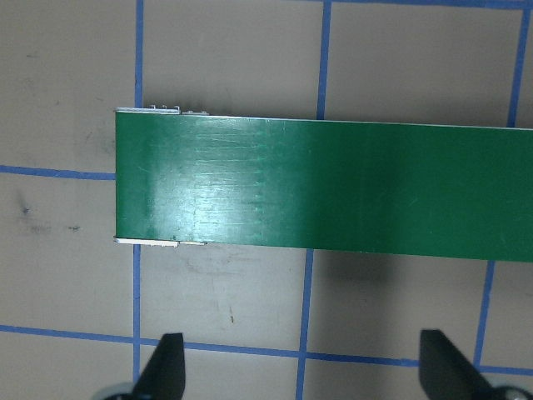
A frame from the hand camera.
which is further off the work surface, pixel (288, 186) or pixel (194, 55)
Pixel (288, 186) is higher.
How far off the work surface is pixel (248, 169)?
Its height is 7.5 cm.
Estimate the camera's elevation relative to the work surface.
The camera is at 51.5 cm.
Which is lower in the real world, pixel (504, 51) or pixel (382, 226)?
Pixel (504, 51) is lower.
